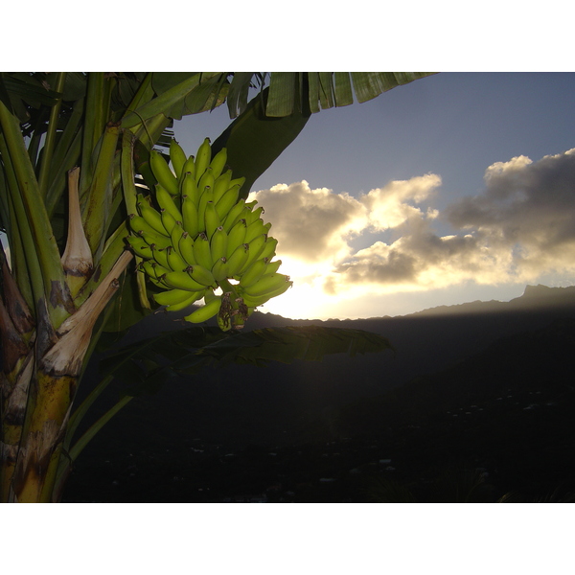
A ruler laid along the bunch of green banana near x=204, y=240 would read about 55 centimeters.
The real width of the bunch of green banana near x=204, y=240 is roughly 38 centimeters.
The camera sees the bunch of green banana near x=204, y=240 at a depth of 139 centimeters.
